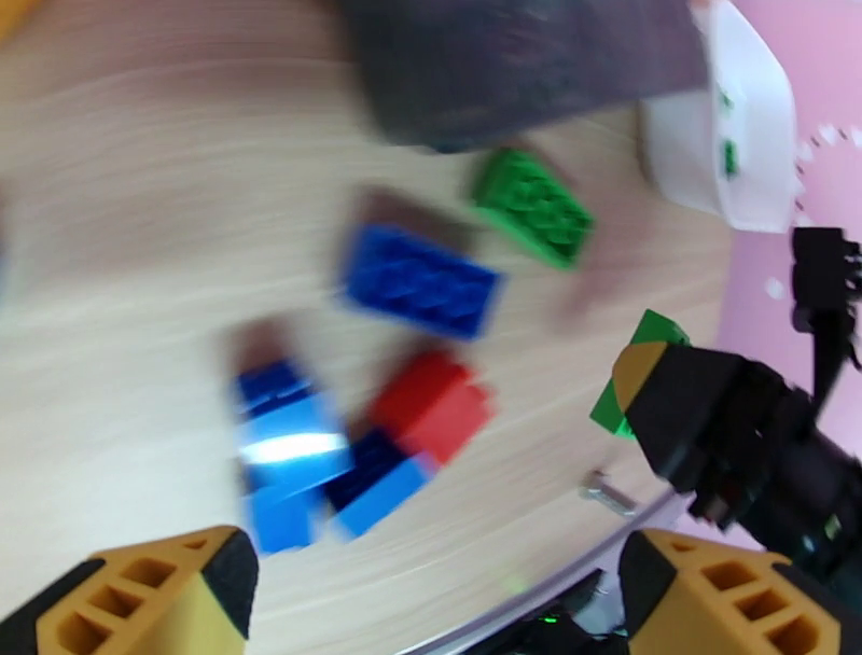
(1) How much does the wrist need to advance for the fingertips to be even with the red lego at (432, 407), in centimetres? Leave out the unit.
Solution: 9.2
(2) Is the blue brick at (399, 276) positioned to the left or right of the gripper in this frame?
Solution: left
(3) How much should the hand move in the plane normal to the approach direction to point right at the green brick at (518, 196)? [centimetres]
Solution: 3.5 to the right; 5.2 up
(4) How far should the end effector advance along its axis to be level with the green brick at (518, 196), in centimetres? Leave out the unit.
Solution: 13.9
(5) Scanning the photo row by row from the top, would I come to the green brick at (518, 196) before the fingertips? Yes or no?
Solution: yes
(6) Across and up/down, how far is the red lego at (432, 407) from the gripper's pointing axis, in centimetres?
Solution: 0.3 to the left; 2.5 down
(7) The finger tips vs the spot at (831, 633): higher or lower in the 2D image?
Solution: higher
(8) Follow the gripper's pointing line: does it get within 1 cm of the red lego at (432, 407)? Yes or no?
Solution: no
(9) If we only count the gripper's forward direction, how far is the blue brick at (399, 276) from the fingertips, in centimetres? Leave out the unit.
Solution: 10.5
